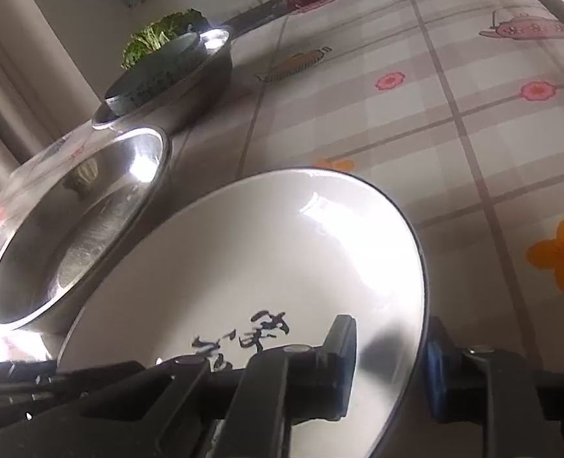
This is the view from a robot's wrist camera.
**Question:** What's the 3D distance the spot at (x=226, y=295) to the spot at (x=265, y=248) in inches?
**Answer:** Best guess: 1.0 inches.

**Question:** which of the spot at (x=225, y=121) and the spot at (x=57, y=311) does the camera see from farther away
**Answer:** The spot at (x=225, y=121) is deeper.

**Question:** Is the separation between the spot at (x=265, y=248) and the camera under 10 inches? (Y/N)
**Answer:** Y.

**Question:** By how much does the camera's distance to the spot at (x=27, y=19) exceed its distance to the spot at (x=226, y=295) in inches?
**Answer:** The gap is 54.5 inches.

**Question:** So how far away from us is the spot at (x=226, y=282) in this picture in inches?
**Answer:** The spot at (x=226, y=282) sits about 8.4 inches away.

**Question:** Now find how far the spot at (x=27, y=19) is from the spot at (x=57, y=311). Measure in inches.
**Answer:** 71.2 inches or so.

